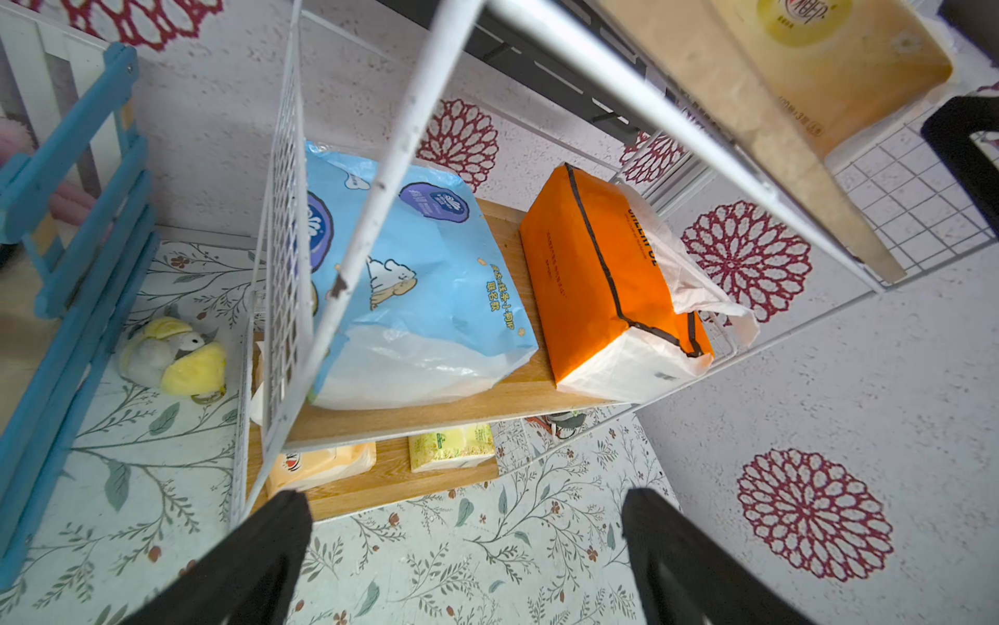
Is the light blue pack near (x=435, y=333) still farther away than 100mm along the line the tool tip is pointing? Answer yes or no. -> no
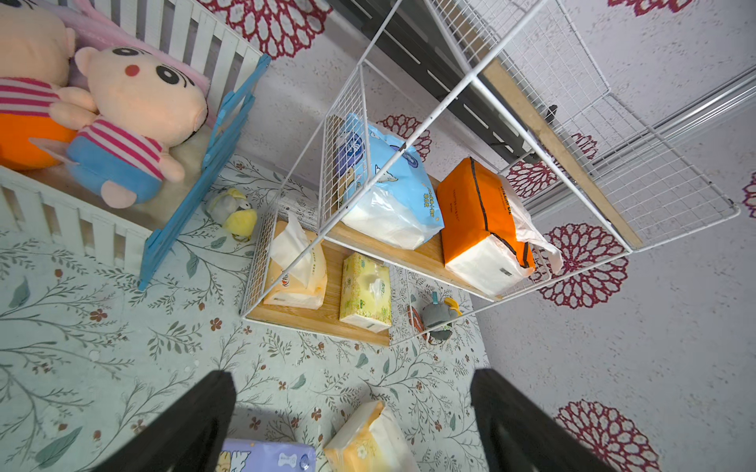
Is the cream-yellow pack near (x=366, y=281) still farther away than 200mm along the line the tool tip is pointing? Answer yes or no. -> yes
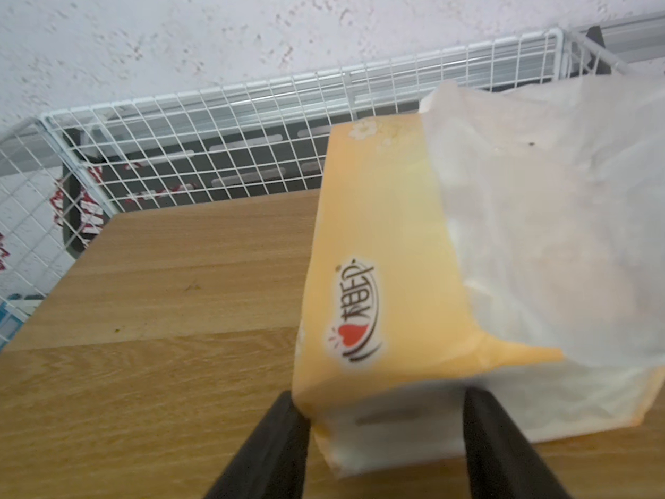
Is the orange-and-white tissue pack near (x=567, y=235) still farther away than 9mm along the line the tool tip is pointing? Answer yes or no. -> yes
